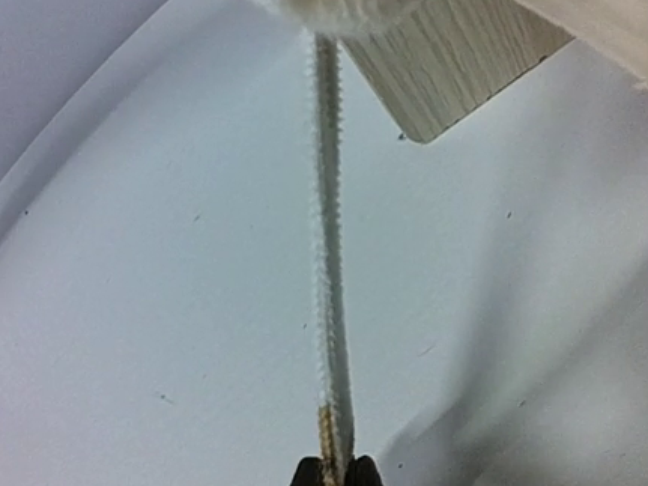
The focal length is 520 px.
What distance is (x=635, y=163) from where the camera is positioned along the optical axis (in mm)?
115

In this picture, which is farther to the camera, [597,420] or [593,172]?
[593,172]

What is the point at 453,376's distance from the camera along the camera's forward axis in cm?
11.6

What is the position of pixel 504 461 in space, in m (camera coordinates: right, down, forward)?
(0.038, 0.047, 0.099)

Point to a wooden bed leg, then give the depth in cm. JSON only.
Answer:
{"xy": [453, 65], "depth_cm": 14.3}

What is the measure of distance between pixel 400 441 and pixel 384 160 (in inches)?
3.47

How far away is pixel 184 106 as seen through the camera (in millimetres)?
269

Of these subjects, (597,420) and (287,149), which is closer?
(597,420)

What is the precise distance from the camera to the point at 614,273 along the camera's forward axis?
4.16 inches

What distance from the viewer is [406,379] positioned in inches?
4.80

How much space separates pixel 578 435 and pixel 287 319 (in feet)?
0.289

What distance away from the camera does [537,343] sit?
4.27 inches

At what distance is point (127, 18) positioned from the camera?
0.428m

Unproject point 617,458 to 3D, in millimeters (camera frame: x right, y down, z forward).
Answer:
(58, 44, 86)

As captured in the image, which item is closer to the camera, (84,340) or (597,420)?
(597,420)

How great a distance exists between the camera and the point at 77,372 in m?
0.200

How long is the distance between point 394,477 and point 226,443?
0.178 ft

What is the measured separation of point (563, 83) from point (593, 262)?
0.200 ft

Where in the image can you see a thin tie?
(325,230)
